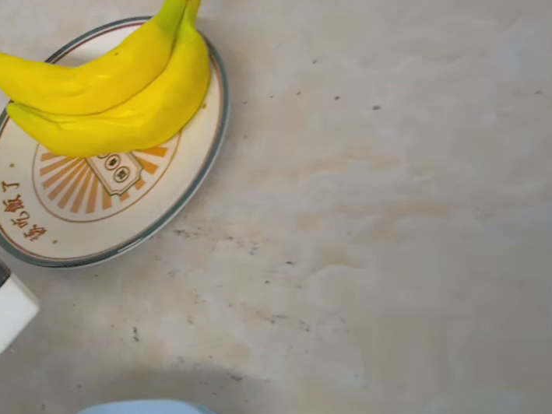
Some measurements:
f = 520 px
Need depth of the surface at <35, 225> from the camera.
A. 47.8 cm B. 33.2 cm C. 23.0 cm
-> B.
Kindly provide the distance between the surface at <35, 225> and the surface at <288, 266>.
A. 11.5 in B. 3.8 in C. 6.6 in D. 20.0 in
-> C.
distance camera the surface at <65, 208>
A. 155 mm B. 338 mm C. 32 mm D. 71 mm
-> B.
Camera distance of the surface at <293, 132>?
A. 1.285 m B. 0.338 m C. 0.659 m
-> B.
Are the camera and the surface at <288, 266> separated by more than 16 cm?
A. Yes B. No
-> A.
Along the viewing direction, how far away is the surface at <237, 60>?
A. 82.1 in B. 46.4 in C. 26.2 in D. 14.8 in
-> D.
